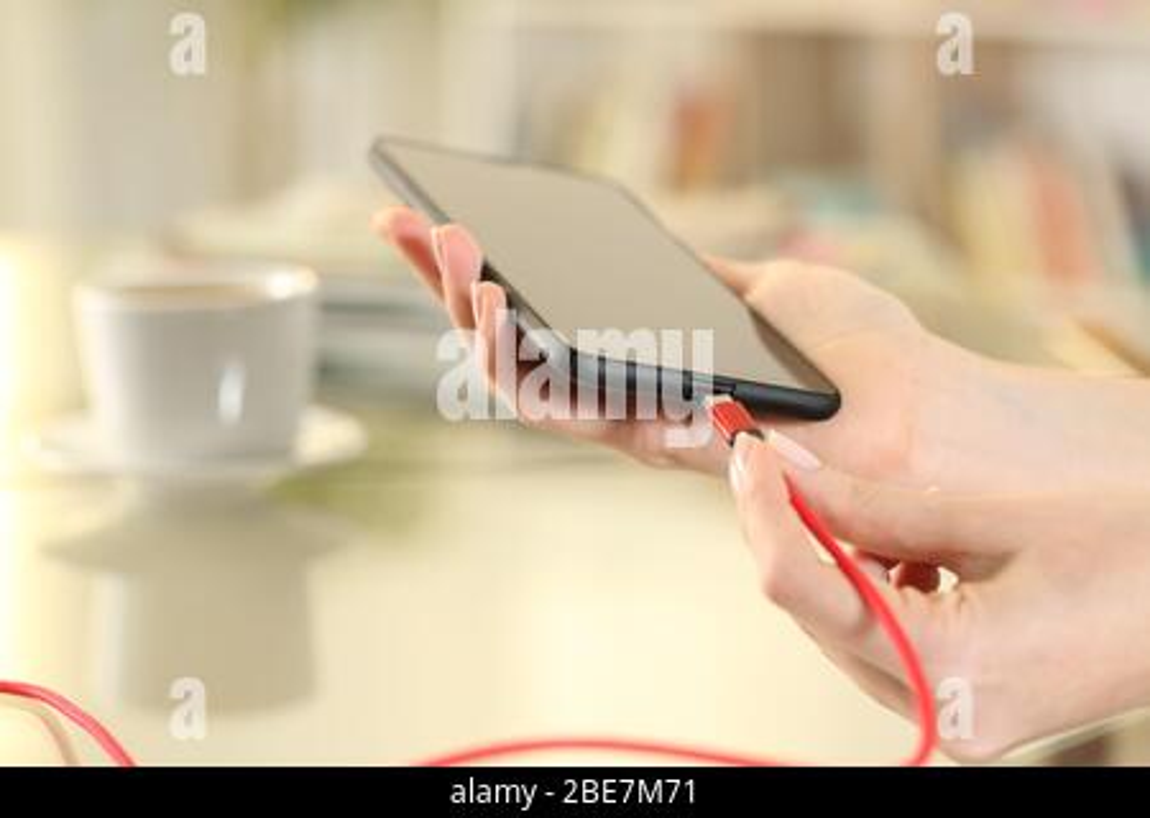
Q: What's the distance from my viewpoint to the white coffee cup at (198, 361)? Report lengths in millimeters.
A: 1104 mm
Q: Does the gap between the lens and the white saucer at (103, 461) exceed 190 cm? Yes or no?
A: no
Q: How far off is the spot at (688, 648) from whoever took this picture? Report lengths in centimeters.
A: 97.0 cm
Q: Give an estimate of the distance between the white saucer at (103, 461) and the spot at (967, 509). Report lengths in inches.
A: 15.9 in
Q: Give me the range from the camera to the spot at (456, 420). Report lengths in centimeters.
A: 122.3 cm
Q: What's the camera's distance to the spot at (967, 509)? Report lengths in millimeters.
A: 842 mm
